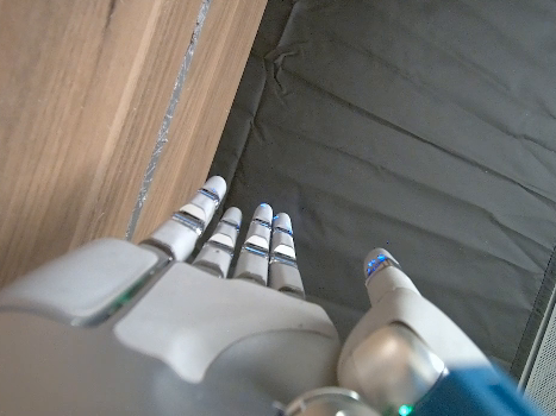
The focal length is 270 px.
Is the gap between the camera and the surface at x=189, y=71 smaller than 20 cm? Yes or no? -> no
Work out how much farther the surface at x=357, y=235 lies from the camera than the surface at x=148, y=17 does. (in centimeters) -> 35.9 cm
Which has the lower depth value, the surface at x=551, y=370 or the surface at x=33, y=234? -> the surface at x=33, y=234
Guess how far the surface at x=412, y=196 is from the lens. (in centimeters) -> 56.6 cm
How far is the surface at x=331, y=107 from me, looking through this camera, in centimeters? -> 55.4 cm
